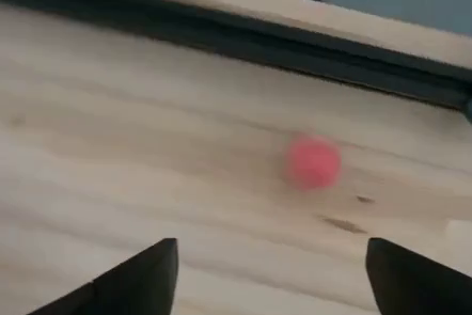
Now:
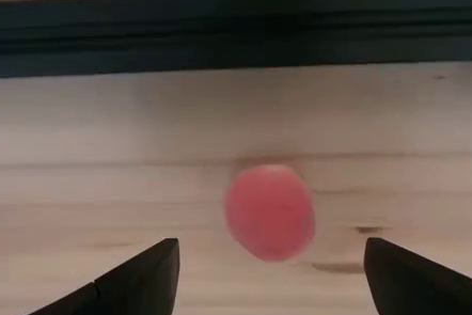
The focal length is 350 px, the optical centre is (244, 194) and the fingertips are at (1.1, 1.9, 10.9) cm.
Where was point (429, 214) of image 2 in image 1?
[401, 197]
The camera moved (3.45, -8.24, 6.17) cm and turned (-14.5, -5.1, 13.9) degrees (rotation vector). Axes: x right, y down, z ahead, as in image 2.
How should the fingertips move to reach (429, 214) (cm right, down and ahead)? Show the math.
Match in image 1: (401, 197)
Lens distortion: small
Corrected for the turn = (401, 197) rotated by (14.5, 5.1, -13.9) degrees = (433, 59)
Parallax in y = 59 - 214 = -155 px
Pixels from centre = 59 - 194 = -135 px
Depth = (focal length * move down - pixels from centre * move ahead) / parallax = (350 * (-8.24) - (-135) * 6.17) / (-155) = (-2884 - (-832.95)) / (-155) = -2051.05 / (-155) = 13.2 cm
Right of the camera = (x - centre x) * depth / focal length = (429 - 244) * 13.2 / 350 = 7.0 cm
Down from the camera = (y - centre y) * depth / focal length = (214 - 194) * 13.2 / 350 = 0.8 cm
From the fingertips = (right, down, depth) - fingertips = (7.0, 0.8, 13.2) - (1.1, 1.9, 10.9) = (5.9, -1.1, 2.3) cm
Between the fingers? no
